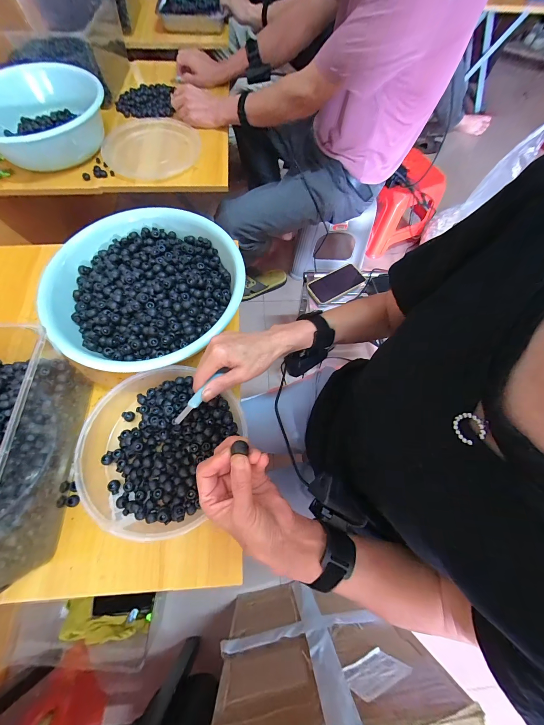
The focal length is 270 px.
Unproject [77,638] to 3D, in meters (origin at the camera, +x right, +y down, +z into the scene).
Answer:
(-0.476, 0.676, 0.660)

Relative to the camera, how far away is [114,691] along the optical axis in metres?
0.669

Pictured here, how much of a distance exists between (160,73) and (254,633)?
5.217ft

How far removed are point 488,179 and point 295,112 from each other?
2.900 ft

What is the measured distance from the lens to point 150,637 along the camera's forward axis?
718mm

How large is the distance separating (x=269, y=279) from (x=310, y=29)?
690mm

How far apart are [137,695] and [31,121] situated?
1454 mm

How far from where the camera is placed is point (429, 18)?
0.489 meters

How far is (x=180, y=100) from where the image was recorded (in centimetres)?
68.2

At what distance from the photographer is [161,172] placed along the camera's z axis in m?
0.644

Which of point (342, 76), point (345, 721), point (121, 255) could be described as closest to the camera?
point (345, 721)

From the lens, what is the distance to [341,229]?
3.155 feet

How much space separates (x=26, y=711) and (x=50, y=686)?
0.156 feet

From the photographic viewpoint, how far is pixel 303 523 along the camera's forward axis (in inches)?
10.82

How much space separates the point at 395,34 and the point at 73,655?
1.482m

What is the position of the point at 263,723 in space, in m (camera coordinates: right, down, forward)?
(-0.011, 0.471, 0.351)

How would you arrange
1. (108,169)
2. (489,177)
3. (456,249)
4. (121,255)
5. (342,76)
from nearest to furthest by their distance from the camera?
(456,249)
(121,255)
(342,76)
(108,169)
(489,177)

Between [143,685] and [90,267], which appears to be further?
[143,685]

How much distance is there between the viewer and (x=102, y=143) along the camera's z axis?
646 millimetres

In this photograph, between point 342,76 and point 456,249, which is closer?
point 456,249

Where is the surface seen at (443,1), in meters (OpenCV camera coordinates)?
(0.302, -0.635, 0.473)

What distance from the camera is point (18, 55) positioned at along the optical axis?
24.83 inches

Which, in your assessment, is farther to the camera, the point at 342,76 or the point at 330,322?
the point at 342,76
